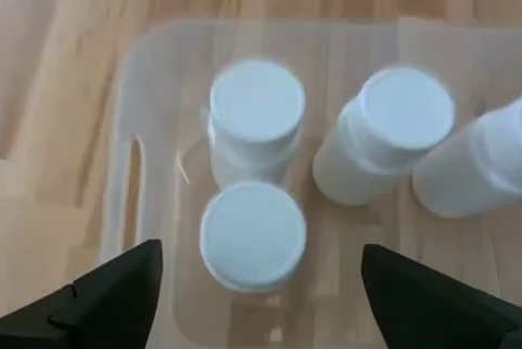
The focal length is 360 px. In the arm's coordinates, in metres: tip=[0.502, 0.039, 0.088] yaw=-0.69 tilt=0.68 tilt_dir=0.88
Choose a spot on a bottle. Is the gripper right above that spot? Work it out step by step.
Bottle: at (501, 160)
Spot straight below the gripper: (265, 267)
Offset right in the image ≈ 0.099 m
Offset up in the image ≈ 0.044 m
Image right, in the arm's axes = (cos(yaw), sin(yaw)) = (cos(-0.69), sin(-0.69)) = (0.771, -0.637)
Image up, in the arm's axes = (-sin(yaw), cos(yaw)) = (0.637, 0.771)
Move = offset right × image right + offset up × image up = 0.099 × (0.771, -0.637) + 0.044 × (0.637, 0.771) = (0.104, -0.029) m
New position = tip + move = (0.502, 0.039) + (0.104, -0.029) = (0.606, 0.010) m
Distance to move = √(0.104² + (-0.029)²) = 0.108 m
Lined up (within 0.02 m)? 0.108 ≥ 0.02, so no
